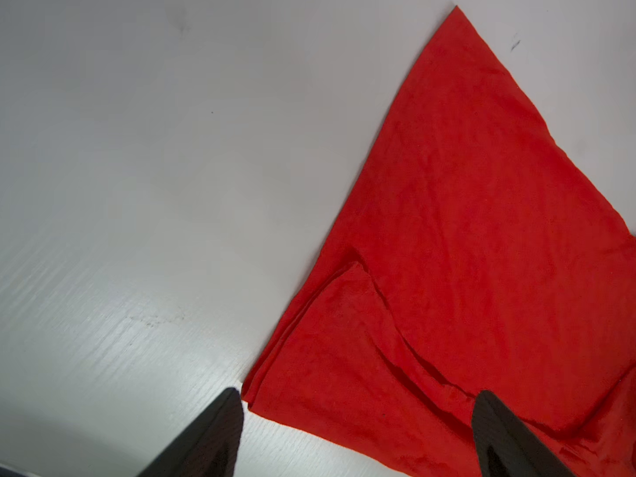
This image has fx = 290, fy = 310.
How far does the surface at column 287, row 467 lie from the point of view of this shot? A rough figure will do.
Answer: approx. 9 in
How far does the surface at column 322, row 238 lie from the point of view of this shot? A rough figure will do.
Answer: approx. 9 in
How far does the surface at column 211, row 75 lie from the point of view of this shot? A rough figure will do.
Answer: approx. 8 in
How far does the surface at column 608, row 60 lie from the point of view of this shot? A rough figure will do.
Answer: approx. 13 in
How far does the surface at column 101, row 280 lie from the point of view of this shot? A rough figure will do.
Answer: approx. 8 in
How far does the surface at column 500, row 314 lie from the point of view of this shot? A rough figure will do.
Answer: approx. 12 in
